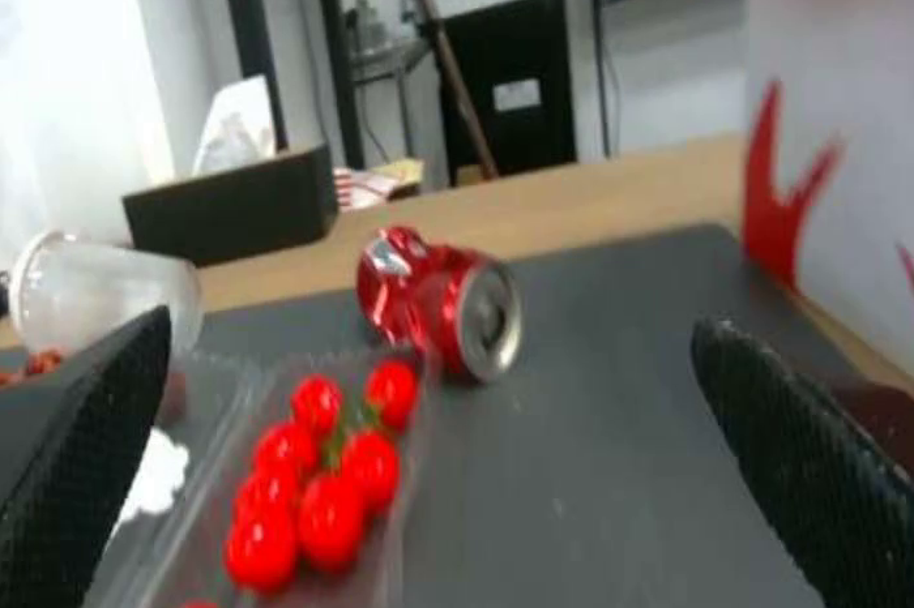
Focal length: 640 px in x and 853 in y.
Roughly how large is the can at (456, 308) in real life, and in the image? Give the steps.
Actual size ≈ 12.3 cm
Edge pixels: (359, 260), (519, 340)
Apparent size = √((519 - 359)² + (340 - 260)²) = 179 px
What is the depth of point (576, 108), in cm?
260.1
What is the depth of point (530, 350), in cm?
39.6
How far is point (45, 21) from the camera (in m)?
0.793
